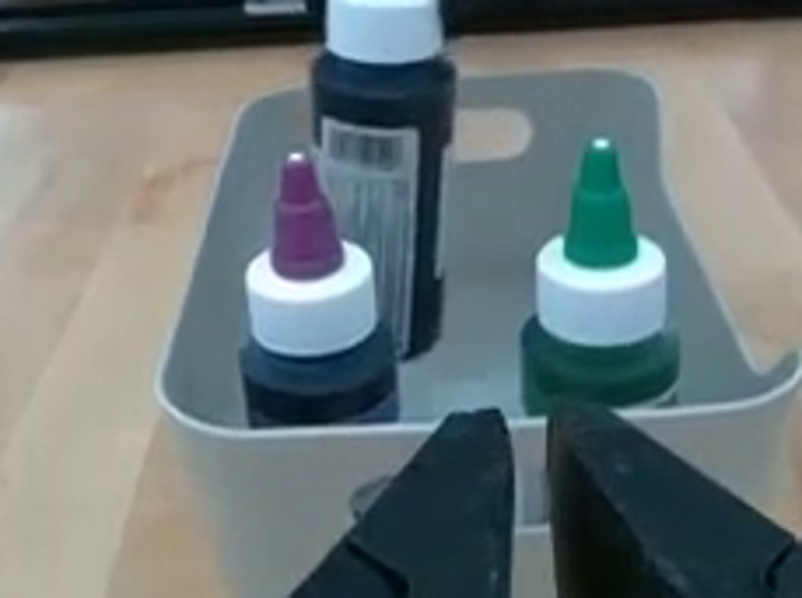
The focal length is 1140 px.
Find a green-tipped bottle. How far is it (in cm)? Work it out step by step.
Pixel: (600, 358)
Opposite edges: (537, 278), (663, 278)
Span in pixels = 663 - 537 = 126 px
Actual span ~ 2.7 cm
Depth = focal length * actual span / span in pixels = 1140 * 2.7 / 126 = 24.4 cm
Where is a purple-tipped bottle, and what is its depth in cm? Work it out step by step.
Pixel: (320, 347)
Opposite edges: (248, 293), (374, 286)
Span in pixels = sqrt((374 - 248)**2 + (293 - 286)**2) = 126 px
Actual span ~ 2.7 cm
Depth = focal length * actual span / span in pixels = 1140 * 2.7 / 126 = 24.4 cm
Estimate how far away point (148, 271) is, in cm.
45.7
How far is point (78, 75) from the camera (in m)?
0.666
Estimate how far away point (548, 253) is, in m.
0.250
